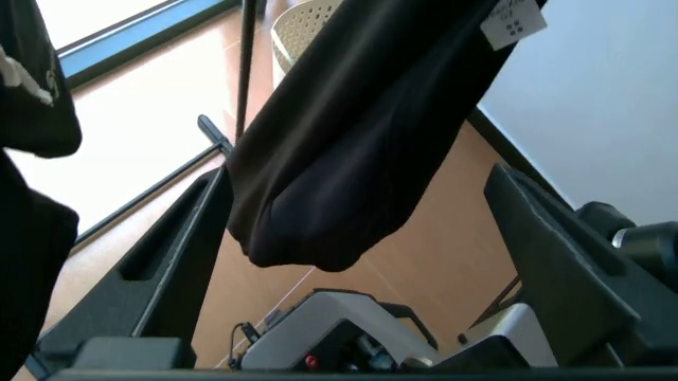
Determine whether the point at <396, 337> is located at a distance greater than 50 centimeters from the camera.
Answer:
yep
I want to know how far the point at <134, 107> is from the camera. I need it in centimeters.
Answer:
109.7 centimeters from the camera.
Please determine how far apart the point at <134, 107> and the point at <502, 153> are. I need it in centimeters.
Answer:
Roughly 150.1 centimeters.
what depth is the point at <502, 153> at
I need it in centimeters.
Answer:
I'd estimate 157.2 centimeters.
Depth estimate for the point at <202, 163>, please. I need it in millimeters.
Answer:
Around 1129 millimeters.
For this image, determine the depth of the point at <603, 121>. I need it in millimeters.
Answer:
Looks like 1213 millimeters.
